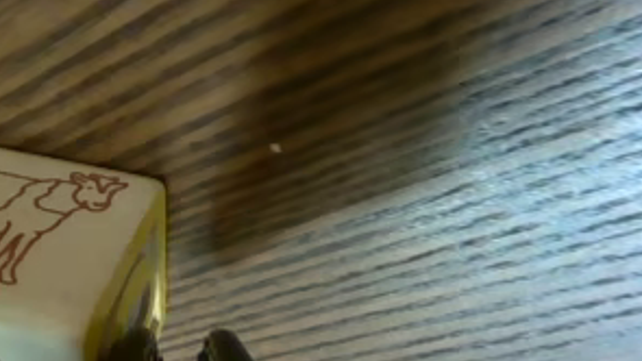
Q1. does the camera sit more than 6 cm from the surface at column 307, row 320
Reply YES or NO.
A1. YES

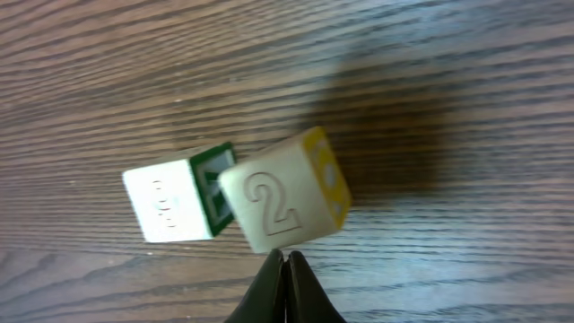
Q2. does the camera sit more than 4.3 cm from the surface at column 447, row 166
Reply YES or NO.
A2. YES

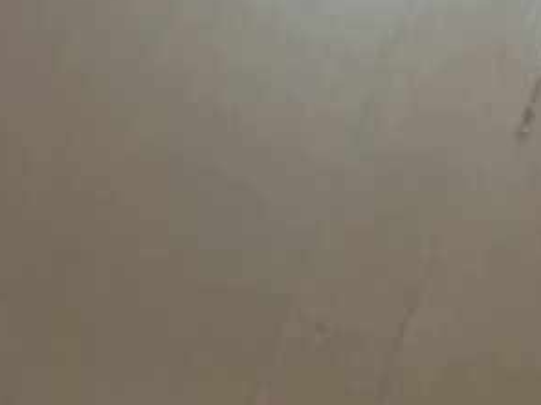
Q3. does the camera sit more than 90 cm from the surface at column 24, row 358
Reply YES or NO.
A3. NO

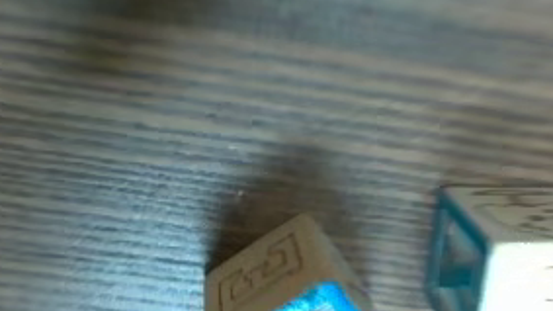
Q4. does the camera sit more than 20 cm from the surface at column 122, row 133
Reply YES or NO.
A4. NO

